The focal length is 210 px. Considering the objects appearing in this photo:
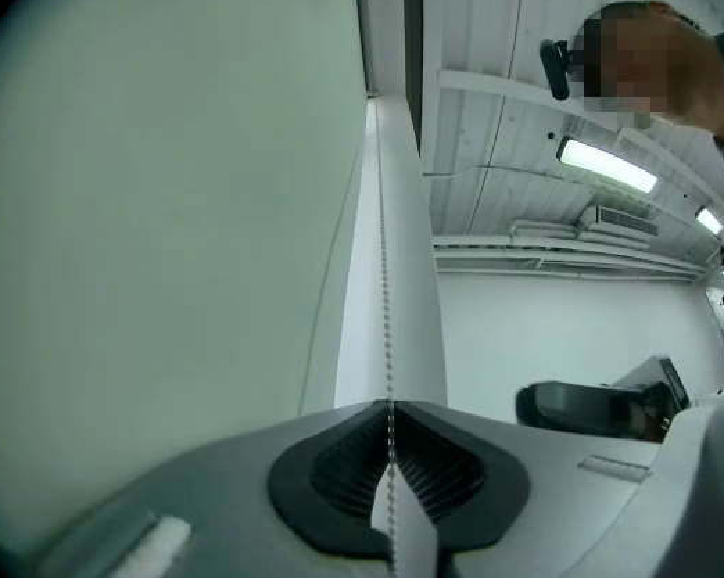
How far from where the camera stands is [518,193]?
148.2 cm

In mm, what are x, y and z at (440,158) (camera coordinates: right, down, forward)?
(580, -1021, 1417)

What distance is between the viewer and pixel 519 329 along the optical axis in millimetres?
1635

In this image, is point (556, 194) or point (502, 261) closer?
point (556, 194)

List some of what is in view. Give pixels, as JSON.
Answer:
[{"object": "bead chain", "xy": [386, 295]}]

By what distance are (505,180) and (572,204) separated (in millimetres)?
797

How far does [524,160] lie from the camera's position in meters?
1.234

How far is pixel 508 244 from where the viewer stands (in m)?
1.553

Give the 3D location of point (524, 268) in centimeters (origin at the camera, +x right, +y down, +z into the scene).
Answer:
(167.8, -24.1, 180.0)

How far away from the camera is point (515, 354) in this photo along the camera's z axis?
5.082 feet

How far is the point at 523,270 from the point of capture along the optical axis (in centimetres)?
179.5

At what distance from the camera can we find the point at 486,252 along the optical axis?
1704 mm

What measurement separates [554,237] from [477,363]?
1427mm

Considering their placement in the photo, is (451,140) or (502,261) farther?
(502,261)

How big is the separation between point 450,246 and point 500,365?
1.171 m

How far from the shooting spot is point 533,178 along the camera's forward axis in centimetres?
132.6

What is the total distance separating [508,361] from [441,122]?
2005 mm
